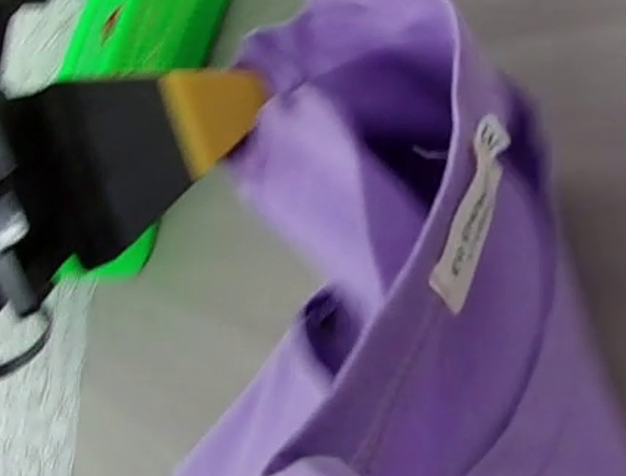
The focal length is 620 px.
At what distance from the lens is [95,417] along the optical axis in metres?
0.605

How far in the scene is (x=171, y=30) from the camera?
1.621 feet

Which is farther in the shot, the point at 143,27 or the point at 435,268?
the point at 143,27

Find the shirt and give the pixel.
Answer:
(441, 428)

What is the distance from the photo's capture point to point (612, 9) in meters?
0.213

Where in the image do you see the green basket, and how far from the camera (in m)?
(152, 16), 0.476 m

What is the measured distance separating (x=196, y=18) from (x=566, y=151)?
1.268 ft

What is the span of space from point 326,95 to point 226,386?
0.789 ft

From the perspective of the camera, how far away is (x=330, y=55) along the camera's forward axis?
19.9 cm

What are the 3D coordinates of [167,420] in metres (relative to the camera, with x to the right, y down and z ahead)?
(-0.115, 0.136, 0.451)

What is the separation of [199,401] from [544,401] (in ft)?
0.954

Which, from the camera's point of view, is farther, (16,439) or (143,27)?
(16,439)

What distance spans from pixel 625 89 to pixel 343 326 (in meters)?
0.164

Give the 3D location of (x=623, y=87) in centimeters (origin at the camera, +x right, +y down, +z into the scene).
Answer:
(11.2, -5.8, 20.3)

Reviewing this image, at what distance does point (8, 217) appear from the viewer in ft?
0.549

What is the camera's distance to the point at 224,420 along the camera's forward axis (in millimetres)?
368

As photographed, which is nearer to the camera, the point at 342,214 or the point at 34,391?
the point at 342,214

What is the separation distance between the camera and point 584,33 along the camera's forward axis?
22.3 centimetres

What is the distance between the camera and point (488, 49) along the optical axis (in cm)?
26.4
